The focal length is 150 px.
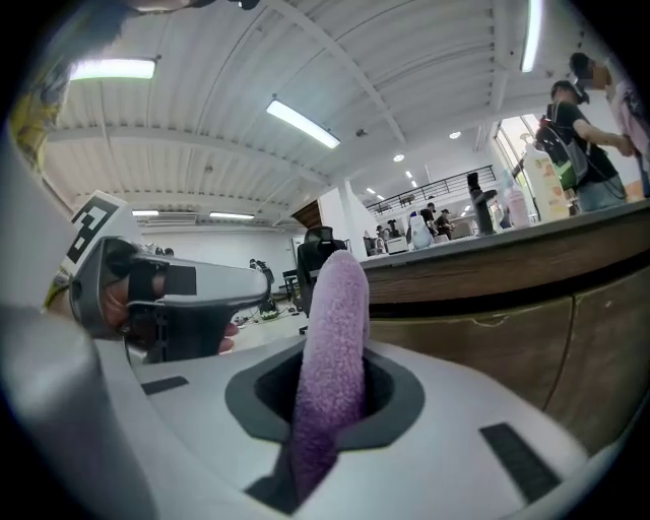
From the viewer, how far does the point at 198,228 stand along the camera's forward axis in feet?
11.919

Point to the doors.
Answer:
(508, 324)

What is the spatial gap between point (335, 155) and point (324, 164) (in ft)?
1.033

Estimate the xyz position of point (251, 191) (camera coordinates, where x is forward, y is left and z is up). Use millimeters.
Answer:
(3343, 1878, 1691)

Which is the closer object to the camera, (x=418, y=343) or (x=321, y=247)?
(x=418, y=343)

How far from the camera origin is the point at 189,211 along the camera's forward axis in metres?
3.086

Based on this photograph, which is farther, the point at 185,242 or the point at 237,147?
the point at 185,242

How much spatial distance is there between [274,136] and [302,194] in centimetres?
207.3

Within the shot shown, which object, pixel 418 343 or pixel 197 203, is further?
pixel 197 203

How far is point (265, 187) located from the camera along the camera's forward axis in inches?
131.67

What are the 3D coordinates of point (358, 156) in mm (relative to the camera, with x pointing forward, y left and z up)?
(2832, -624, 2173)

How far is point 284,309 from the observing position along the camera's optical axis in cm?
337.5

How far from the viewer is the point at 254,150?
6.902 ft

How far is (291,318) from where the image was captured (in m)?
2.600

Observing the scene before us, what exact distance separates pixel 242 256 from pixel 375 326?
17.364 ft

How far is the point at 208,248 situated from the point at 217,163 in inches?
111.84

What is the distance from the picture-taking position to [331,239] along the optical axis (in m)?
1.483

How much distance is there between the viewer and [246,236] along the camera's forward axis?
4810mm
